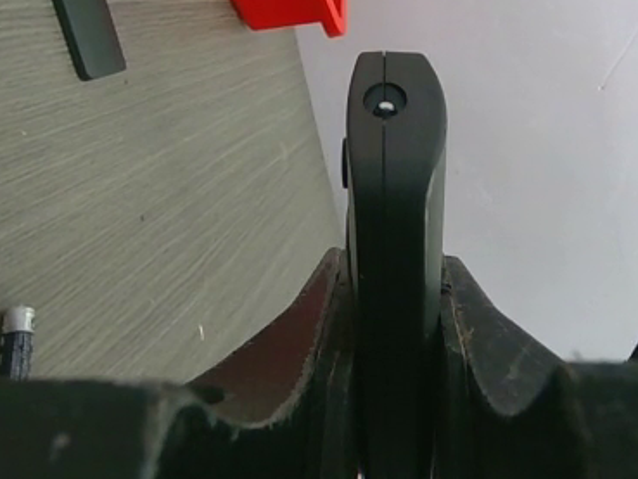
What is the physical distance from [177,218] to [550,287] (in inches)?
20.94

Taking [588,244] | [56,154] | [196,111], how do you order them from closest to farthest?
[56,154] → [196,111] → [588,244]

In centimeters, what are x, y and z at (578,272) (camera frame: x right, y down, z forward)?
(30.5, 4.0, 77.3)

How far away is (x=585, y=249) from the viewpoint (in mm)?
762

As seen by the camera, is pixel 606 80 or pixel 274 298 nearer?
pixel 274 298

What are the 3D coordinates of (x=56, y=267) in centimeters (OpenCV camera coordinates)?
(-10.7, 1.1, 29.7)

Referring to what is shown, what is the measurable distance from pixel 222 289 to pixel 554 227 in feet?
1.512

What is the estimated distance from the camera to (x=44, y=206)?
294 mm

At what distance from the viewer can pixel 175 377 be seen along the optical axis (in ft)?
1.229

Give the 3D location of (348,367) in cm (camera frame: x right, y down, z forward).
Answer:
(0.4, 1.6, 8.9)

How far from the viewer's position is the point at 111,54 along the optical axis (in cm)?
35.0

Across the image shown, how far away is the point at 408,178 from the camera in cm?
8.4

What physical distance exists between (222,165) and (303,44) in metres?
0.288

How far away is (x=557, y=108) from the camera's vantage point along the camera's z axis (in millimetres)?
711

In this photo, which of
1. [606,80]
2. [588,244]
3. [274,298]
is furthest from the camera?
[588,244]

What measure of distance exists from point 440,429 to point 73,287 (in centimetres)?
24.2

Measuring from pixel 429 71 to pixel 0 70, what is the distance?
0.237m

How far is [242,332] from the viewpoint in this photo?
0.463 metres

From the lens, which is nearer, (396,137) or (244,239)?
(396,137)

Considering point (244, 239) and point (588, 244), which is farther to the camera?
point (588, 244)

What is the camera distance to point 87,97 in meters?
0.332

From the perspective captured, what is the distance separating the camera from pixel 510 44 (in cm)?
69.8

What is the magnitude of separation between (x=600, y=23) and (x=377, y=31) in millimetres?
239
